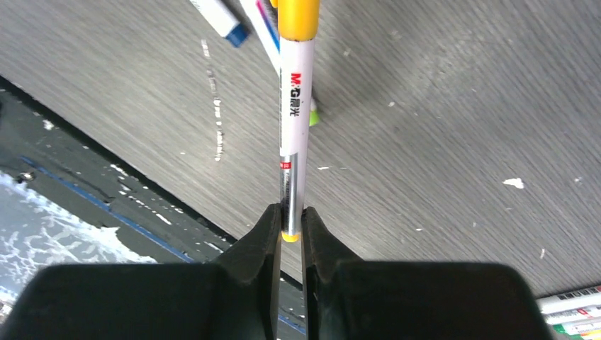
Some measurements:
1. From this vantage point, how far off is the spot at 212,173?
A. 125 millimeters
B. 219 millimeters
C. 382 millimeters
B
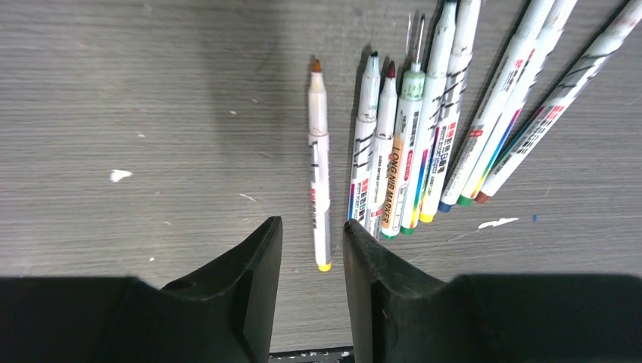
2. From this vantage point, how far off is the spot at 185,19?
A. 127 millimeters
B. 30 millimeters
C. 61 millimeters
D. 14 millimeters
A
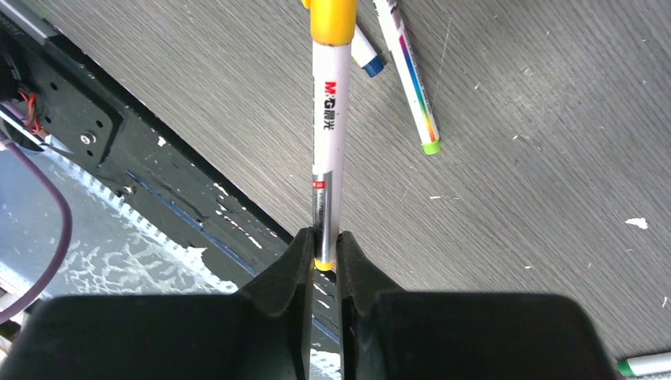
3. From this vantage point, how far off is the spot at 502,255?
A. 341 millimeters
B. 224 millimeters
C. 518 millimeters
B
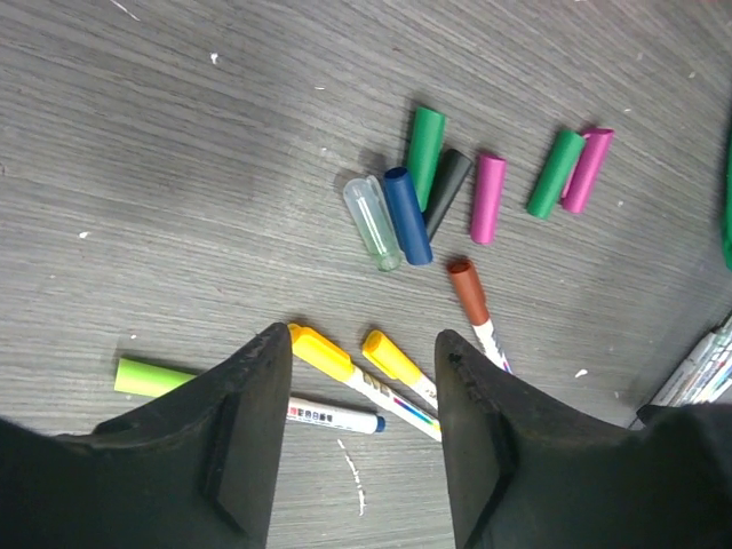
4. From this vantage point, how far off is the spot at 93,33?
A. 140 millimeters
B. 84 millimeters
A
